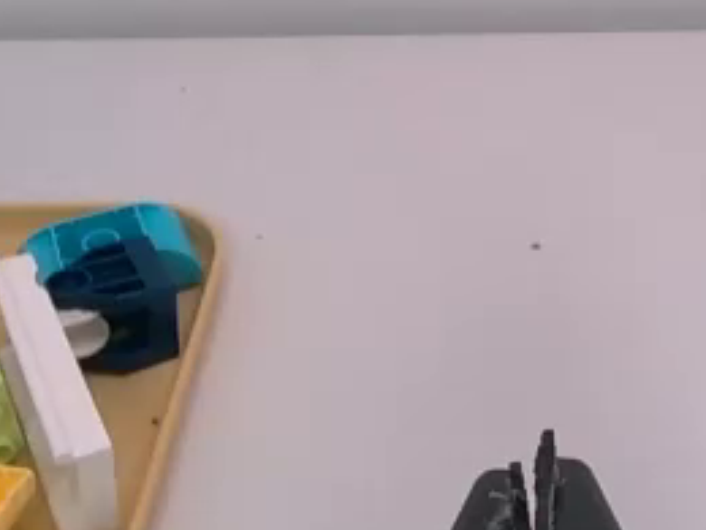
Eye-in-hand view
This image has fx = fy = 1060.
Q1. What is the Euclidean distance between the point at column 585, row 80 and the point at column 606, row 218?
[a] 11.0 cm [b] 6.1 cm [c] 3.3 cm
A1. a

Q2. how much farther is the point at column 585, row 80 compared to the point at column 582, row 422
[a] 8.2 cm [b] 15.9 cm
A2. b

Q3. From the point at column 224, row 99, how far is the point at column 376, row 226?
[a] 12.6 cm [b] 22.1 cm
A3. a

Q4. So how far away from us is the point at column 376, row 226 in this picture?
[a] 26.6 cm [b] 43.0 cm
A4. b

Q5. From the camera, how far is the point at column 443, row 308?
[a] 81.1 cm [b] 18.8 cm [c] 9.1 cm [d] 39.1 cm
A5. d

